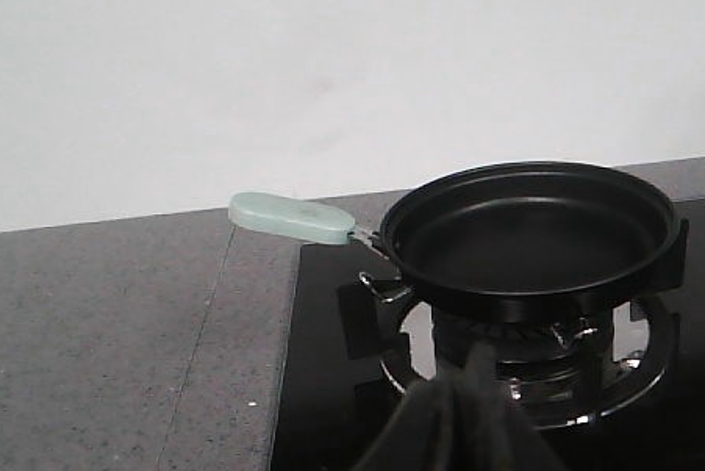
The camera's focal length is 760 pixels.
**How much length does the pale green handle have? Roughly is fine. Answer in a sentence.**
Tip to tip, the pale green handle measures about 62 millimeters.

**Does the pale green handle or the frying pan at pixel [519, 241] sit farther from the camera? Answer in a sentence.**
Of the two, the pale green handle and the frying pan at pixel [519, 241], the farther is the frying pan.

**The pale green handle at pixel [263, 212] and the frying pan at pixel [519, 241]: distance? Roughly is fine. Answer in a sentence.**
The pale green handle at pixel [263, 212] and the frying pan at pixel [519, 241] sit about 155 millimeters from each other.

